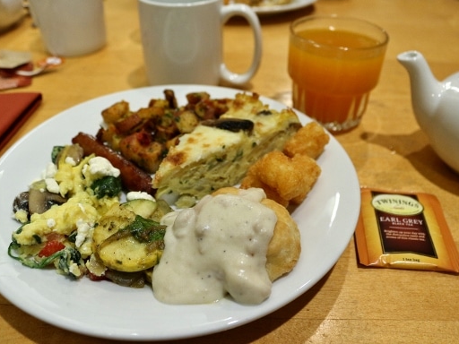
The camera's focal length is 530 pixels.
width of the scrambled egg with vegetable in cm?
8.8
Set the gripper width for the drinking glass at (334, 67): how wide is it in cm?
7.6
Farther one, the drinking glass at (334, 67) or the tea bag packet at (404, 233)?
drinking glass
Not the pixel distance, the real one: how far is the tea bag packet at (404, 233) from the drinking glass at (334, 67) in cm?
14.5
